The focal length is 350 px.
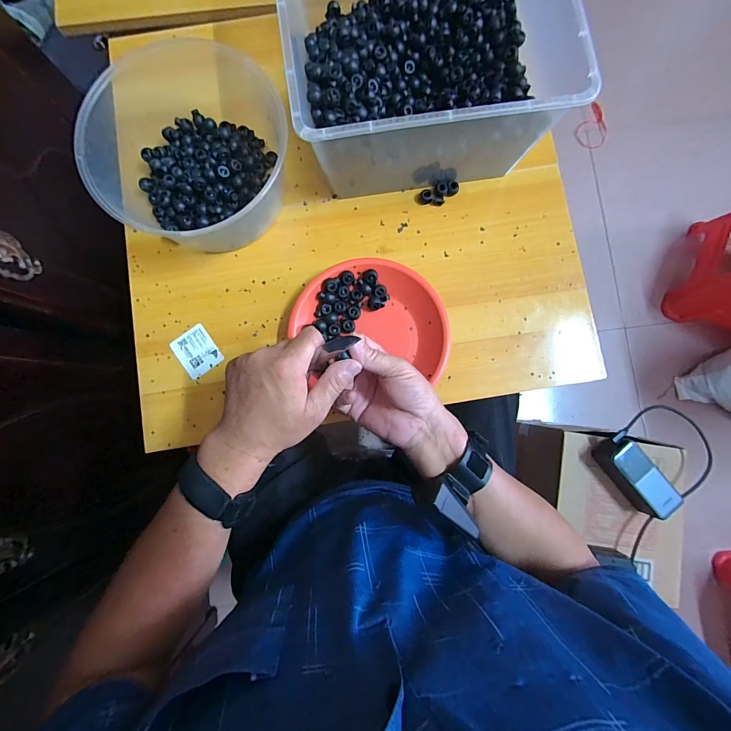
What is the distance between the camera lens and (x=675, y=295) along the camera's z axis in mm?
945

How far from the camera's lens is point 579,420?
2.963ft

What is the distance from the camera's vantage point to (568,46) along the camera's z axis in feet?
1.16

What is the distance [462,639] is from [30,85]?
79.6 centimetres

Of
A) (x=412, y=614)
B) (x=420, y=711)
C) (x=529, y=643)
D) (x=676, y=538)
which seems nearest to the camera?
(x=420, y=711)

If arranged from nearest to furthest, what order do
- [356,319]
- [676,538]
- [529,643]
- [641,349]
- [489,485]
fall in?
[529,643], [489,485], [356,319], [676,538], [641,349]

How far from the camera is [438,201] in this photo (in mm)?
467

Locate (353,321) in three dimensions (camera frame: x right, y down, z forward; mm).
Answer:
(-16, -58, 449)

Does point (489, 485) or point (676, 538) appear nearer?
point (489, 485)

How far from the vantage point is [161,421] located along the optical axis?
1.474 feet

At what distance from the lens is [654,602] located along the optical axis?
0.29m

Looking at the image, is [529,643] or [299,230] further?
[299,230]

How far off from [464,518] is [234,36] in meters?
0.69

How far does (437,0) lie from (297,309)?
407 mm

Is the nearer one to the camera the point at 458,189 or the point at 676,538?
the point at 458,189

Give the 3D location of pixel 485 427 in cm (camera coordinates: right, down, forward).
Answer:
(16.1, 8.3, 46.5)

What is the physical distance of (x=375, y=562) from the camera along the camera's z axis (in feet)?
1.03

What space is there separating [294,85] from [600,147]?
0.98 m

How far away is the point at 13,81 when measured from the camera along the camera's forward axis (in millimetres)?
445

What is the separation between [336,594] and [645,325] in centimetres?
100.9

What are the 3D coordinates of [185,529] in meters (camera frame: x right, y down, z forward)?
(-0.153, 0.140, 0.295)

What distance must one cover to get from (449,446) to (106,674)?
0.32m

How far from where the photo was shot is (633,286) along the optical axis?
3.037 feet
